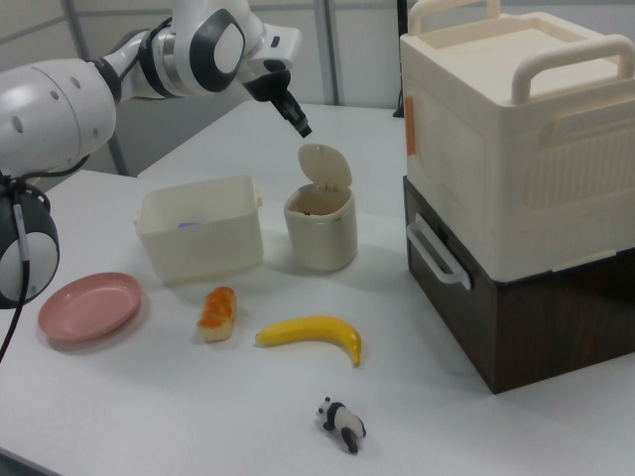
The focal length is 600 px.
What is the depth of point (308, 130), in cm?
107.0
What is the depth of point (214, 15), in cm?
81.0
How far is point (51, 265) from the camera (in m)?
0.578
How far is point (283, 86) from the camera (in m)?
0.962
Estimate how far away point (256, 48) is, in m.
0.890
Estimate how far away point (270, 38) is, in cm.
89.9
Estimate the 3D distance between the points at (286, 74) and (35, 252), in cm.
53.6
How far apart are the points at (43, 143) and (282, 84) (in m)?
0.449
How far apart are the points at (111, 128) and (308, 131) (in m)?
0.458
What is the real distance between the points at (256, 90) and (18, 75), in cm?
41.5
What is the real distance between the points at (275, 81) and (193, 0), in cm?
19.2
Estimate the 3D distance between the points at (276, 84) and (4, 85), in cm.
45.1
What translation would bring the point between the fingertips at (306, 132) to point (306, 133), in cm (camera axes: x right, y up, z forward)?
0.0, -0.5, -1.7
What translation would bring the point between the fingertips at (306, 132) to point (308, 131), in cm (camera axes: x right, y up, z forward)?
0.4, -0.1, -1.7
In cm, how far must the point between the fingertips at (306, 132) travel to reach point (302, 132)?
2.3
